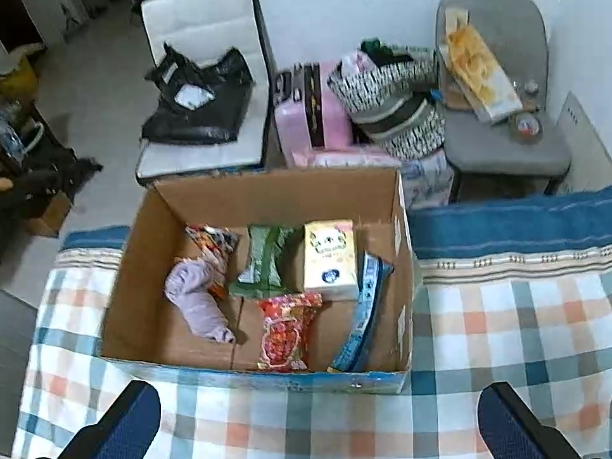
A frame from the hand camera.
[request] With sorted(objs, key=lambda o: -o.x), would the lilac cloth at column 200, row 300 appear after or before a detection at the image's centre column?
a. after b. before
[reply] a
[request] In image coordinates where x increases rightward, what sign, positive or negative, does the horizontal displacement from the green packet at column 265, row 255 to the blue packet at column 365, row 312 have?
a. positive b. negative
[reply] a
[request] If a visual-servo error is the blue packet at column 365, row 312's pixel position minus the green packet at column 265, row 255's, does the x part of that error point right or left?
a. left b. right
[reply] b
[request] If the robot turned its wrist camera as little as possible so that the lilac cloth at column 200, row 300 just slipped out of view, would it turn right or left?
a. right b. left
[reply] a
